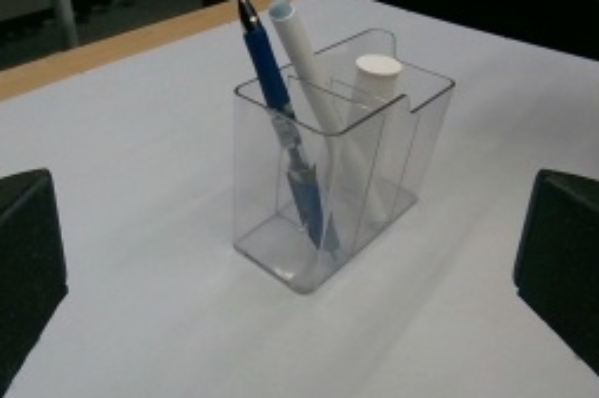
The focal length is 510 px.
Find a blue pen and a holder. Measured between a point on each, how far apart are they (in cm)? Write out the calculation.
Blue pen: at (303, 180), depth ≈ 23.9 cm
Holder: at (312, 213), depth ≈ 24.8 cm
Difference in the image plane ≈ 1.6 cm
Depth difference = 24.8 − 23.9 = 0.9 cm
Straight-line distance = √(difference in the image plane² + depth difference²) = √(1.6² + 0.9²) = 1.8 cm
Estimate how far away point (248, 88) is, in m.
0.251
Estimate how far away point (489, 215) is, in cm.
34.1
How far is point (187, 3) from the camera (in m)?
2.552
